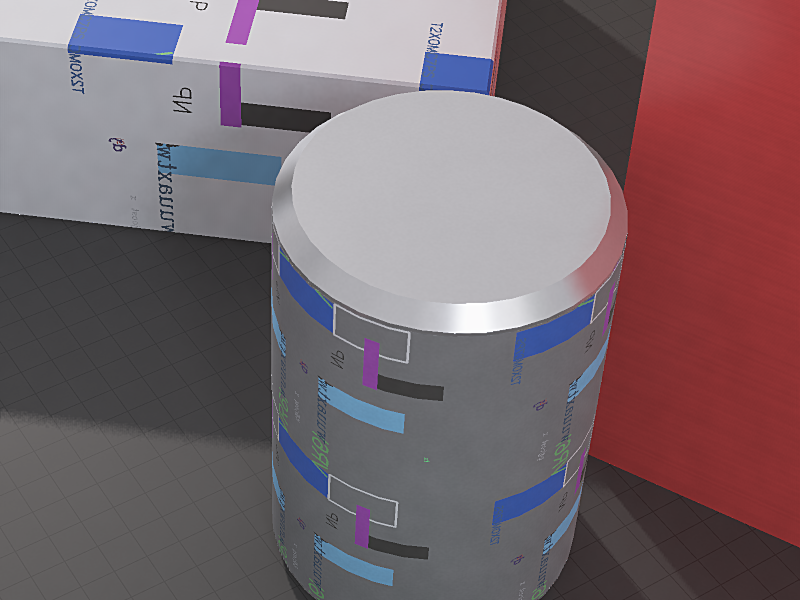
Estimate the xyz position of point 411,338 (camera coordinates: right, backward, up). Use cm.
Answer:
(0.2, -37.4, -0.8)

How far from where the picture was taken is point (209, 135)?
1.688 feet

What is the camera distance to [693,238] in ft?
1.402

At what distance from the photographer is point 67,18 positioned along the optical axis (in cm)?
50.7

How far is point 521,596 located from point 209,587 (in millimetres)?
74

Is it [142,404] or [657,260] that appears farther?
[142,404]

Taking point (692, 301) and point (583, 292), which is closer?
point (583, 292)

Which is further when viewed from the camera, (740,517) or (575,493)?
(740,517)

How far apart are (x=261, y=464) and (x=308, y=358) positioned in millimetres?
94

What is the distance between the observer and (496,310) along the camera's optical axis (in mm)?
373

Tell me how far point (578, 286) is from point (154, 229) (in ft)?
0.635

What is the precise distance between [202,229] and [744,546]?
0.576 ft

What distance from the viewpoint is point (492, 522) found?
416 mm

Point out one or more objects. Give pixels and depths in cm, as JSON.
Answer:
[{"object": "can", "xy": [437, 346], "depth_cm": 37.4}]

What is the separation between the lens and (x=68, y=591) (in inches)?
17.84

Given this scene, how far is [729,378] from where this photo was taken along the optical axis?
1.472 feet

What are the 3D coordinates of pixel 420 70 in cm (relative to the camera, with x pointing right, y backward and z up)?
(0.5, -49.9, 6.0)

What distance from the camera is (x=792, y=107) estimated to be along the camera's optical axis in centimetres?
39.2
